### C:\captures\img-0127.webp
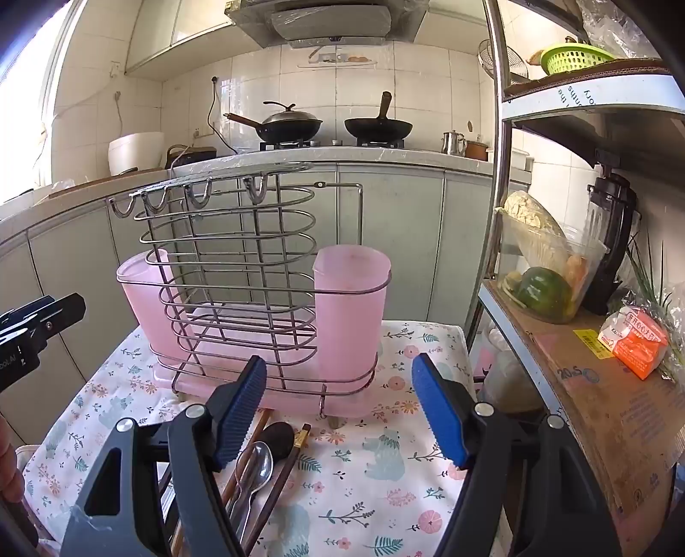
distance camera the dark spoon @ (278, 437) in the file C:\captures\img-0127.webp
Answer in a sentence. The dark spoon @ (278, 437) in the file C:\captures\img-0127.webp sits about 22.6 centimetres away.
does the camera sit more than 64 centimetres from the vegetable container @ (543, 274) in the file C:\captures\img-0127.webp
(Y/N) N
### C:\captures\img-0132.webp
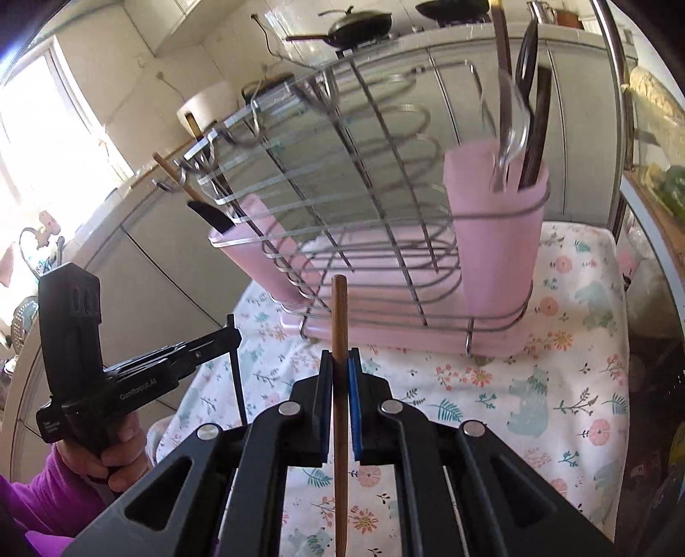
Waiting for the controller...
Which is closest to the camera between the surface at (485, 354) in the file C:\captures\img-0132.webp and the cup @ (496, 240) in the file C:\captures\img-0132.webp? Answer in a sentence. The cup @ (496, 240) in the file C:\captures\img-0132.webp is closer.
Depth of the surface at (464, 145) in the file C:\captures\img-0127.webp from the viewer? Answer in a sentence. The depth is 101.1 centimetres.
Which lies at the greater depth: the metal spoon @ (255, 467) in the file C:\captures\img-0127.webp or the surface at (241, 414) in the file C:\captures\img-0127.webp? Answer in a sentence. The metal spoon @ (255, 467) in the file C:\captures\img-0127.webp sits farther back.
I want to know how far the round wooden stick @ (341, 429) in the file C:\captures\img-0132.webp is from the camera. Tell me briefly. 11.3 centimetres or so.
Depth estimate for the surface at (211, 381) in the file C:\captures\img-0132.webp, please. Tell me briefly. About 33.4 centimetres.
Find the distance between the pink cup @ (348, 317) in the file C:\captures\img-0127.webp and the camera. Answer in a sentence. Its depth is about 19.2 centimetres.
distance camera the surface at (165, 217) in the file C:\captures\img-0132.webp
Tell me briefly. Somewhere near 68.9 centimetres.
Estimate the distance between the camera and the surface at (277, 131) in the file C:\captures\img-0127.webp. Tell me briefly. 100.4 centimetres from the camera.
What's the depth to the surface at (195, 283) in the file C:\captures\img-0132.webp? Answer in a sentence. Its depth is about 79.9 centimetres.
